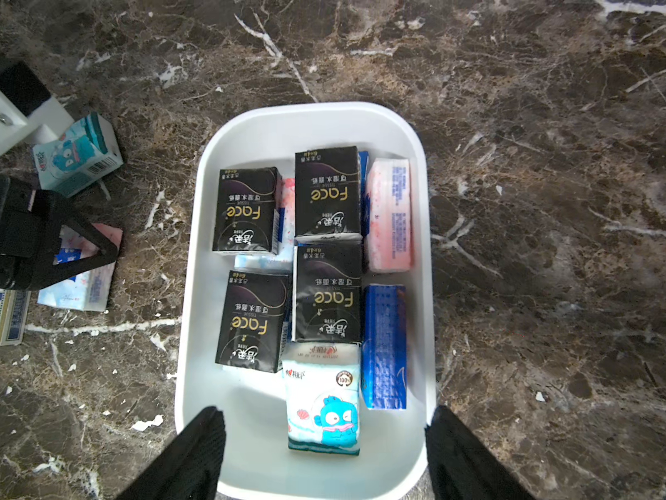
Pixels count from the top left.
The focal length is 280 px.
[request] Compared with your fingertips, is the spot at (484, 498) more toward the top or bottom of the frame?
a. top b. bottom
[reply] b
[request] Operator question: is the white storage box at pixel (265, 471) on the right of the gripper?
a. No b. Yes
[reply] a
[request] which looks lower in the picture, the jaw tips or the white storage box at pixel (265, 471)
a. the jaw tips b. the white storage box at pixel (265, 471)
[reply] b
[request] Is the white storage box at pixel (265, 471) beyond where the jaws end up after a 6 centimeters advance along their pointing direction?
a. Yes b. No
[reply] b
